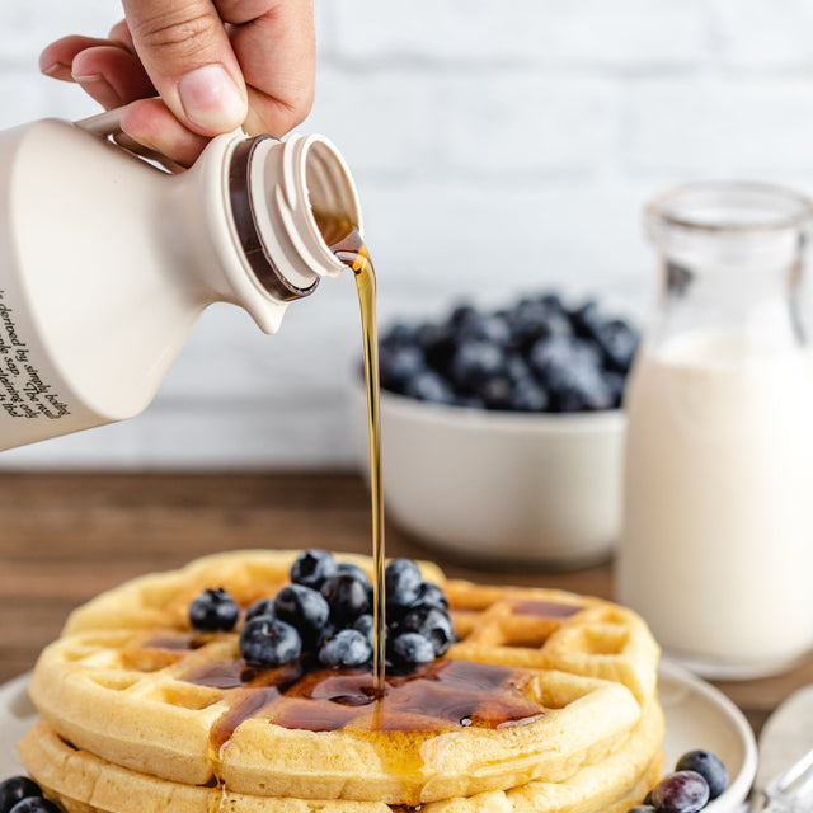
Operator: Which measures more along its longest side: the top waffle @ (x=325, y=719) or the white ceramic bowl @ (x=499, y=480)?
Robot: the top waffle
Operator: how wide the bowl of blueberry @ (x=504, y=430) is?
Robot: 0.103 metres
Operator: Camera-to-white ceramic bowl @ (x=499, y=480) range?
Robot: 0.700 metres
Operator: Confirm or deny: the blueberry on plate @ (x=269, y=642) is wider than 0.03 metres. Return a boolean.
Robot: false
